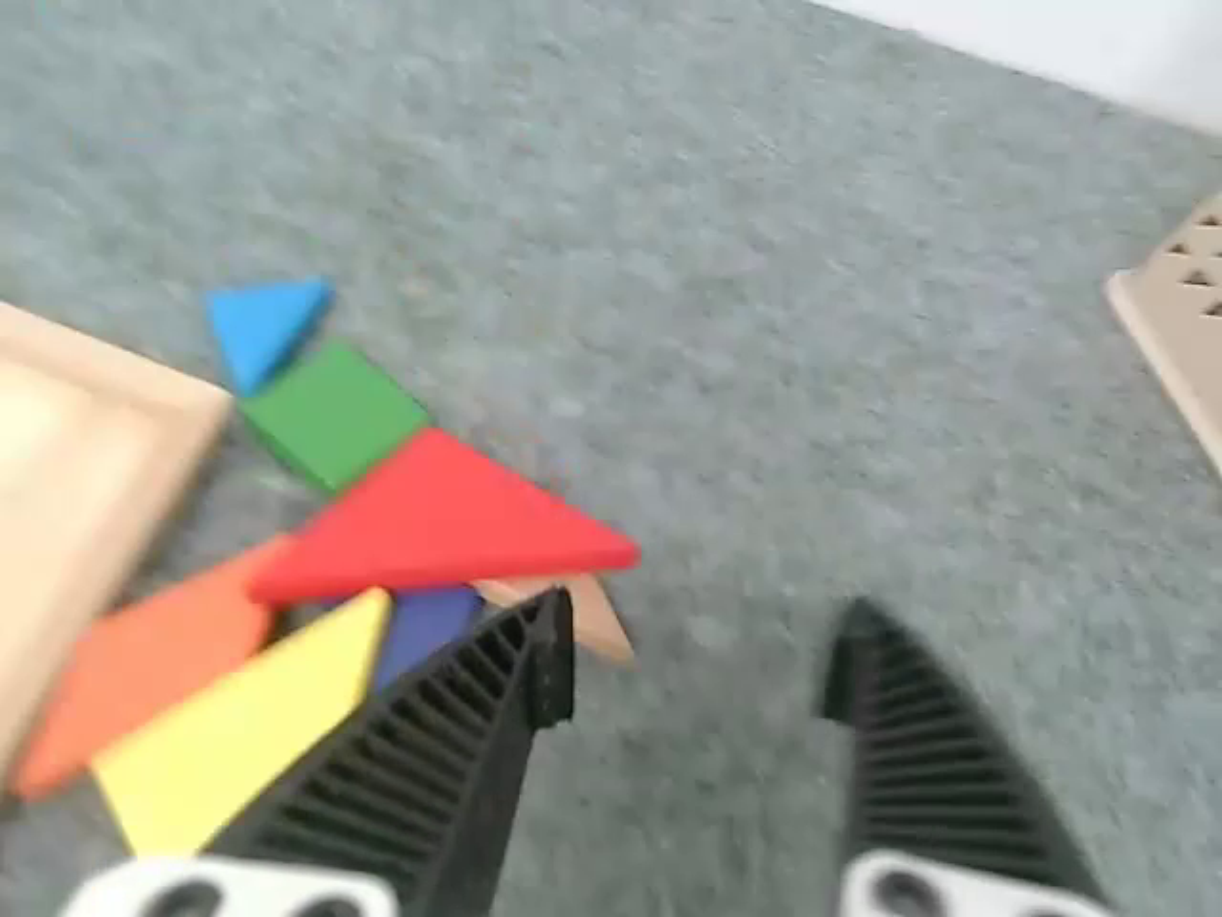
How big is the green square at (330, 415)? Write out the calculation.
True span ≈ 3.5 cm
Edges: (278, 457), (386, 372)
Span in the image = √((386 - 278)² + (457 - 372)²) = 137 px
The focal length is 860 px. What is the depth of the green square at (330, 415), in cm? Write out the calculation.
Depth = focal length × true span / span in the image = 860 × 3.5 / 137 = 22.0 cm
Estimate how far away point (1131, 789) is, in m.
0.250
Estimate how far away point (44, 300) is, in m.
0.220
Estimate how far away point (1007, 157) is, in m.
0.372
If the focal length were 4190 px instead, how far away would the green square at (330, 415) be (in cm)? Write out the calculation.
Depth = focal length × true span / span in the image = 4190 × 3.5 / 137 = 107.0 cm
